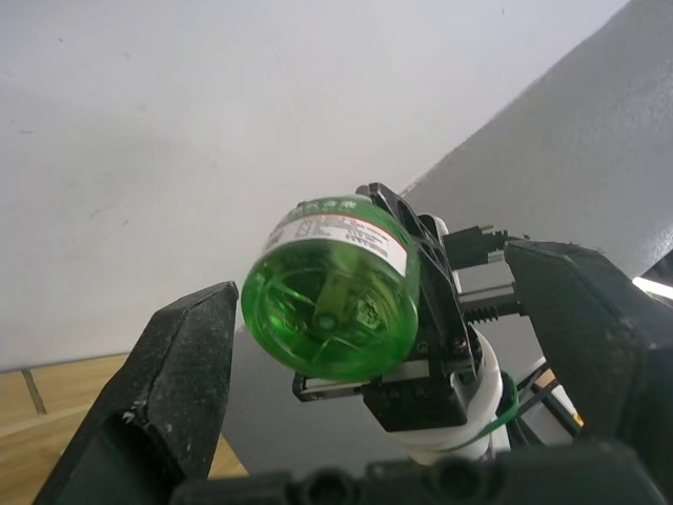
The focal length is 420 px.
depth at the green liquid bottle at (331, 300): 10 cm
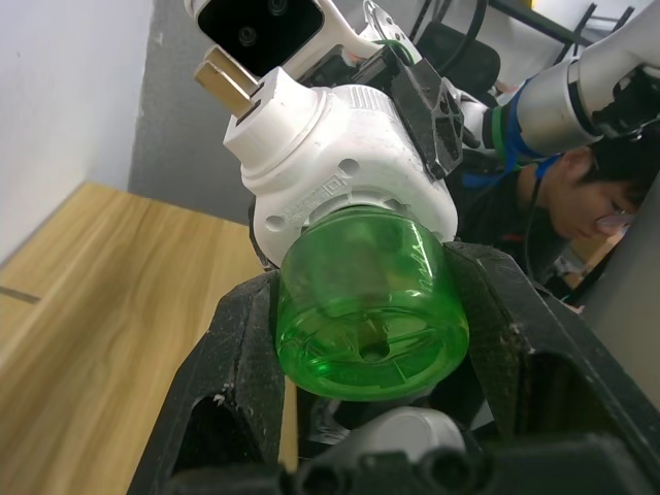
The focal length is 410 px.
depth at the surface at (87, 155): 44 cm
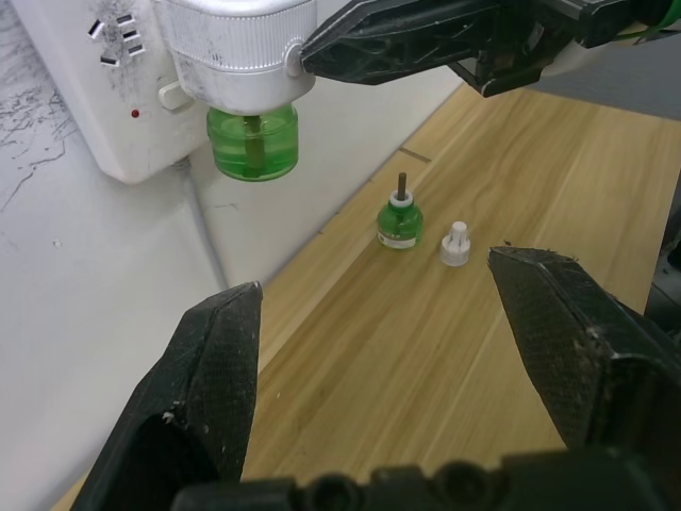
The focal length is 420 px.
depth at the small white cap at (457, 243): 41 cm
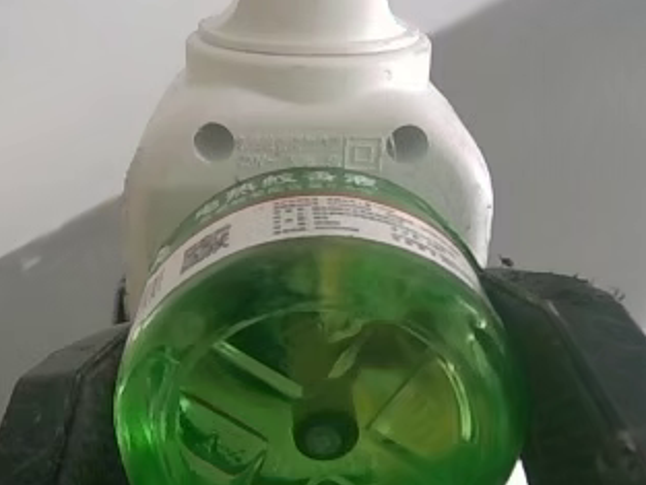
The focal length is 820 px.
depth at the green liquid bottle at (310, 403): 8 cm
